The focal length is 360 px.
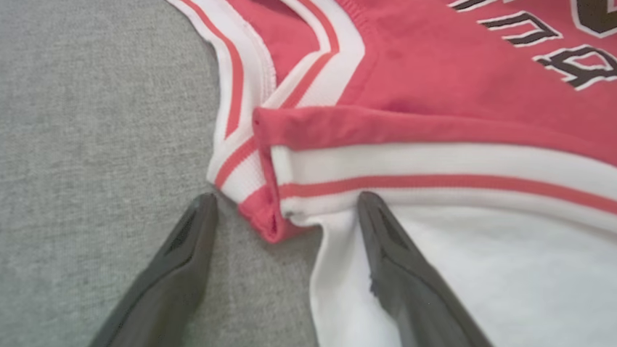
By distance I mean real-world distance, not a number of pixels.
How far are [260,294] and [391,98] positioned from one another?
0.073 m

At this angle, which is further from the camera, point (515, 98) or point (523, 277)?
point (515, 98)

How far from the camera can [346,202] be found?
10.0cm

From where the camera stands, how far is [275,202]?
0.096 m

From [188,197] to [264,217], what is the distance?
0.92 inches

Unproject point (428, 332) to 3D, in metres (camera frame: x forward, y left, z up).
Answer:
(0.069, -0.023, -0.031)

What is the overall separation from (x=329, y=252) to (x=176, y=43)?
0.106 meters

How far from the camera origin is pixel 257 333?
0.081 m

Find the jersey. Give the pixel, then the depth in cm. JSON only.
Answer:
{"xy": [474, 94], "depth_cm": 12.2}

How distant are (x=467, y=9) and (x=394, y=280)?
0.154 m

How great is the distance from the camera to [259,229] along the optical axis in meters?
0.094

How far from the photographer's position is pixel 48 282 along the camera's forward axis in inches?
3.16

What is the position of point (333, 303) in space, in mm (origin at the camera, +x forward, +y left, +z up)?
(88, -6, -32)

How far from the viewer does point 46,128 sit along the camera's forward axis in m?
0.107

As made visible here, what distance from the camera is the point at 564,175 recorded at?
10.0 centimetres

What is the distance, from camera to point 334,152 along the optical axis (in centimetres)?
10.2

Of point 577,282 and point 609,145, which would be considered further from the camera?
point 609,145
